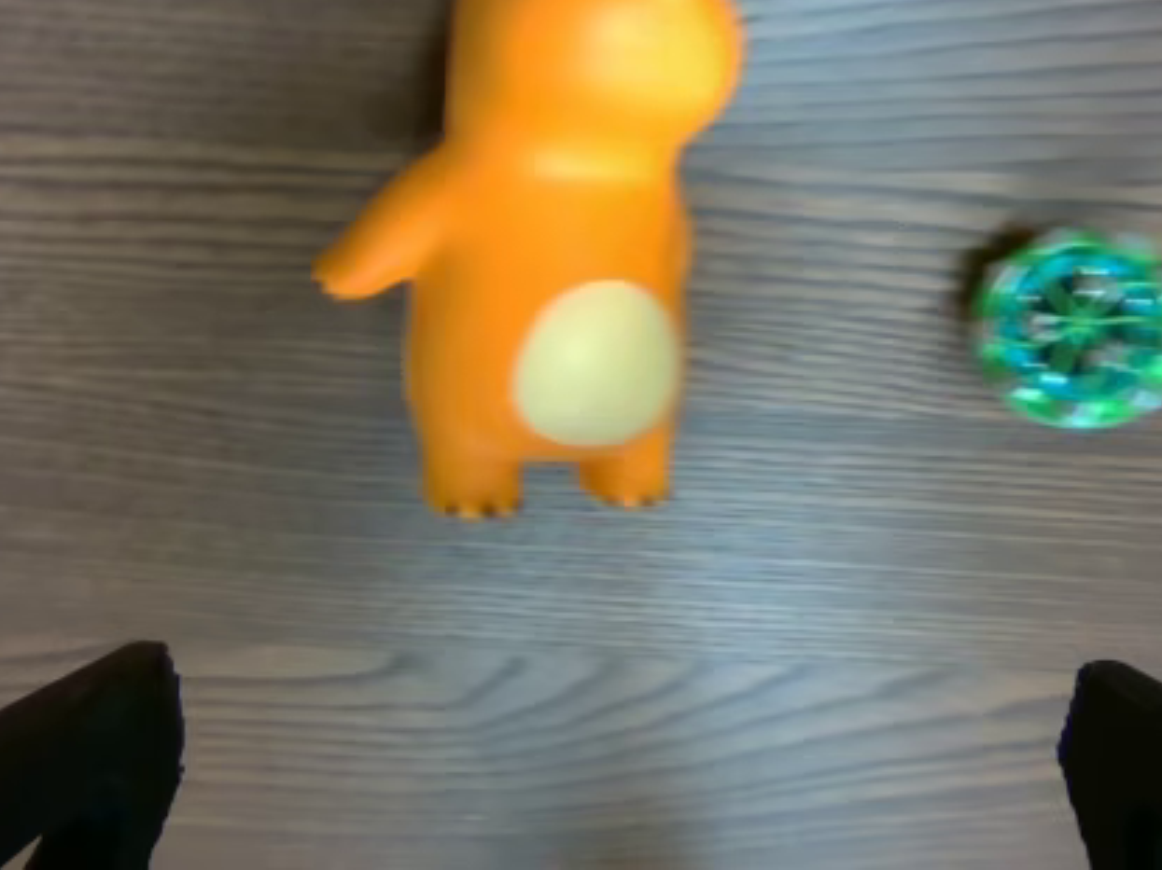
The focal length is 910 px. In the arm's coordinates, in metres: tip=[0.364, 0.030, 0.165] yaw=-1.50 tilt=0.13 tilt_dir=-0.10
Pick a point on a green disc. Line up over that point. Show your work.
Green disc: pixel (1087, 342)
Where the gripper would land: (615, 367)
Gap right in the image ~ 0.120 m
Gap up in the image ~ -0.004 m
Image right, in the arm's axes = (cos(yaw), sin(yaw)) = (cos(-1.50), sin(-1.50)) = (0.071, -0.997)
Image up, in the arm's axes = (-sin(yaw), cos(yaw)) = (0.997, 0.071)
Move = gap right * image right + gap up * image up = 0.120 * (0.071, -0.997) + (-0.004) * (0.997, 0.071) = (0.005, -0.120) m
New position = tip + move = (0.364, 0.030) + (0.005, -0.120) = (0.369, -0.090) m
Length of the move = sqrt(0.005**2 + (-0.120)**2) = 0.120 m
Lined up before moving (within 0.02 m)? 0.120 >= 0.02, so no
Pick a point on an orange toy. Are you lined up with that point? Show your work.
Orange toy: pixel (533, 236)
Where the gripper would land: (615, 367)
Gap right in the image ~ -0.017 m
Gap up in the image ~ 0.028 m
Image right, in the arm's axes = (cos(yaw), sin(yaw)) = (cos(-1.50), sin(-1.50)) = (0.071, -0.997)
Image up, in the arm's axes = (-sin(yaw), cos(yaw)) = (0.997, 0.071)
Move = gap right * image right + gap up * image up = -0.017 * (0.071, -0.997) + 0.028 * (0.997, 0.071) = (0.027, 0.019) m
New position = tip + move = (0.364, 0.030) + (0.027, 0.019) = (0.391, 0.049) m
Length of the move = sqrt(0.027**2 + 0.019**2) = 0.033 m
Lined up (within 0.02 m)? 0.033 >= 0.02, so no
